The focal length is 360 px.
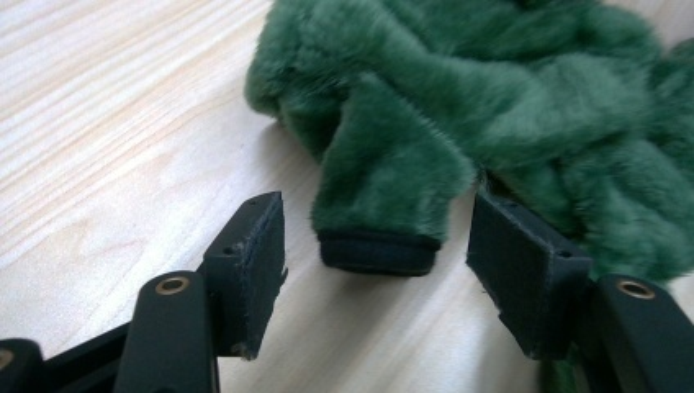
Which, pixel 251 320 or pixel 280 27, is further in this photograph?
pixel 280 27

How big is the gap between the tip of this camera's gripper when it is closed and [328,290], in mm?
37

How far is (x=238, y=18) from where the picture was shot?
17.6cm

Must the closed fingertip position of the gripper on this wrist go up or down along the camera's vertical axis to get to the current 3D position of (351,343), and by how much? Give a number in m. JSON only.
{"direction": "down", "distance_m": 0.045}

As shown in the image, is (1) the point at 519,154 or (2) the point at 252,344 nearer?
(2) the point at 252,344

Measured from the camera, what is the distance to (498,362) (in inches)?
5.07

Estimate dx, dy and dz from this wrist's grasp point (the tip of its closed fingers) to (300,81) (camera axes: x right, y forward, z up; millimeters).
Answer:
(-25, 1, 45)

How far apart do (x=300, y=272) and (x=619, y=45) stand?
138 mm

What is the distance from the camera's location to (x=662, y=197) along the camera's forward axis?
11.4 centimetres

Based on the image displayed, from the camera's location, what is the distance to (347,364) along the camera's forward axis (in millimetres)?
124

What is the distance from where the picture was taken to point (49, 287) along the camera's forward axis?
0.123 metres

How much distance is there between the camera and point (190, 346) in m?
0.052

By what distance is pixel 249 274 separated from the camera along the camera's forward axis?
71 mm

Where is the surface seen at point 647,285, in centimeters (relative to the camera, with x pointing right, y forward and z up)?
(5.4, 6.4, -1.6)

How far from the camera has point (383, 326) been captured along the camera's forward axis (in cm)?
13.0

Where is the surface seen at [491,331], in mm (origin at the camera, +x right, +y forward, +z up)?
(54, 133, -51)

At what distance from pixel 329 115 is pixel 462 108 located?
0.042 meters

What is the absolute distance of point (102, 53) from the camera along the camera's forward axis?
16.1 cm

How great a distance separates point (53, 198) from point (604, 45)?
20.8 centimetres

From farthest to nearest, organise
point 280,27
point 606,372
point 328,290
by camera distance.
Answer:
1. point 328,290
2. point 280,27
3. point 606,372

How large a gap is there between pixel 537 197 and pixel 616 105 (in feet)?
0.134

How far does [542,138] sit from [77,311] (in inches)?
6.48

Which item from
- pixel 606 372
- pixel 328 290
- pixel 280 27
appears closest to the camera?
pixel 606 372

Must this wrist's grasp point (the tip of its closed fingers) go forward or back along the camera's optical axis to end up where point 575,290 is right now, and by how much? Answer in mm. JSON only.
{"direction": "back", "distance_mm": 45}

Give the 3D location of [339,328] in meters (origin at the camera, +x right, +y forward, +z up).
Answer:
(-0.003, 0.128, -0.047)

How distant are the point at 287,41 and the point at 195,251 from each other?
0.082m

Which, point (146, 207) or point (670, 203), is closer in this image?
point (670, 203)
